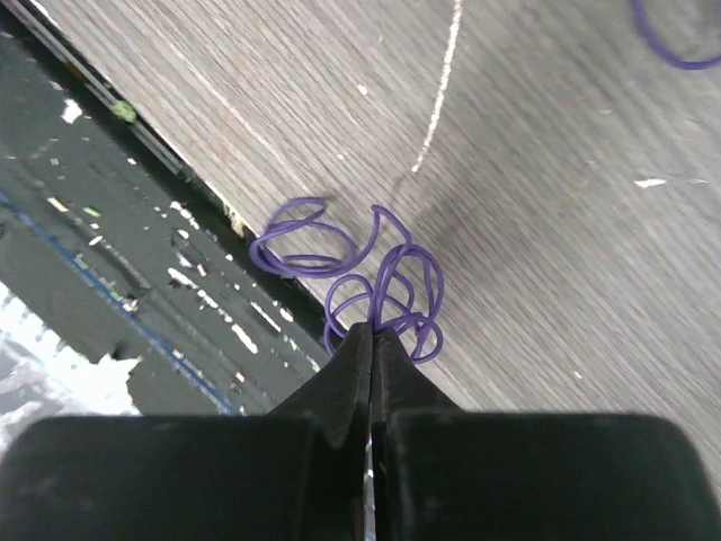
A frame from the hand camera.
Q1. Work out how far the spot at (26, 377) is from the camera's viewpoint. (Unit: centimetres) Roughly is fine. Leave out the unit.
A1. 26

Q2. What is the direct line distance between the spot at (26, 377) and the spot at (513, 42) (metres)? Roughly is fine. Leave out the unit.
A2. 0.27

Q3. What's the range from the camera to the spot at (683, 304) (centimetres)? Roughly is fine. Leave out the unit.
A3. 15

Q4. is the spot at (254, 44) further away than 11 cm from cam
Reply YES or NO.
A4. YES

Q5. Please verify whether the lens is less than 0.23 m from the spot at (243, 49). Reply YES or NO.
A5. YES

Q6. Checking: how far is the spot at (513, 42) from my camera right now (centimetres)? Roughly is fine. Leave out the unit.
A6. 14

